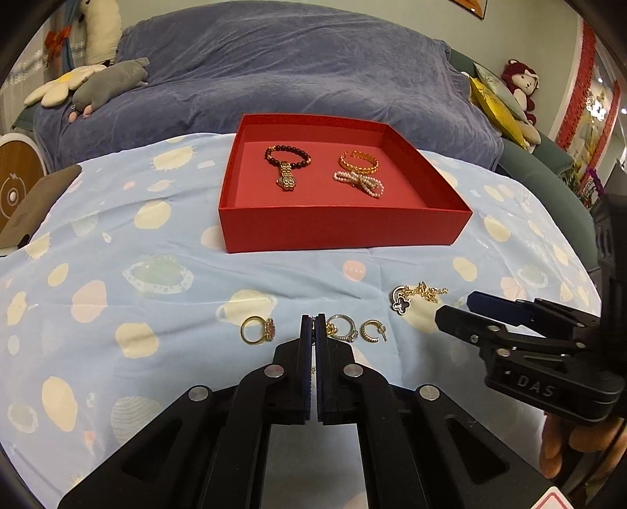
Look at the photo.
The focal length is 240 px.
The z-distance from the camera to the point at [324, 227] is 19.3 centimeters.
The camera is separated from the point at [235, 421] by 5.3 centimeters.
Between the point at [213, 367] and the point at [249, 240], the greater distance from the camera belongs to the point at [249, 240].
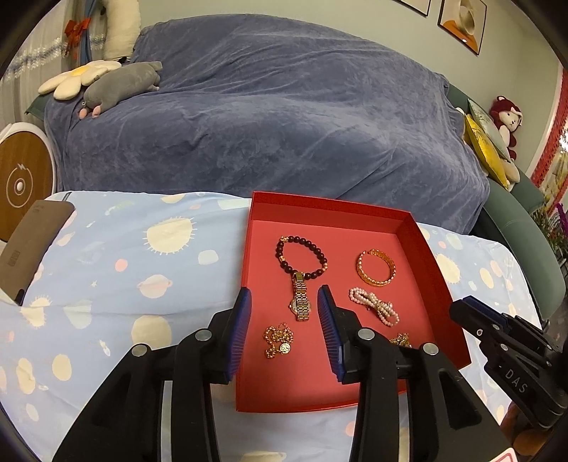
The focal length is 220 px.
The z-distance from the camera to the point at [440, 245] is 34.9 centimeters.
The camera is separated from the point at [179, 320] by 19.1 centimeters.
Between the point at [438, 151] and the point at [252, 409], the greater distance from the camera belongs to the point at [438, 151].
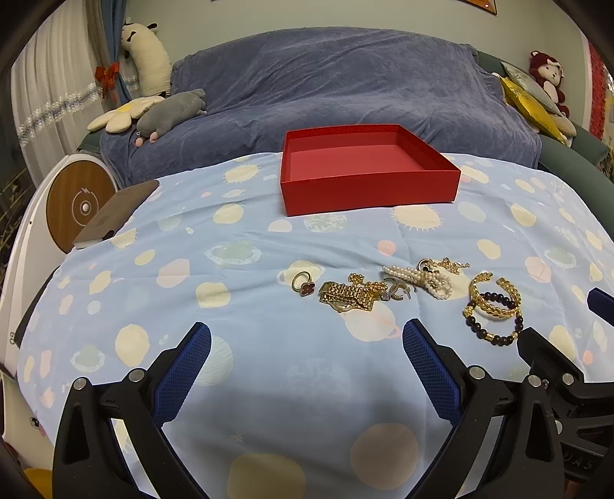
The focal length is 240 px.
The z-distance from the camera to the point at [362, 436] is 12.1 centimeters.
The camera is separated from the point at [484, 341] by 15.2 centimeters.
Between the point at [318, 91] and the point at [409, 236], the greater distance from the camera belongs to the point at [318, 91].
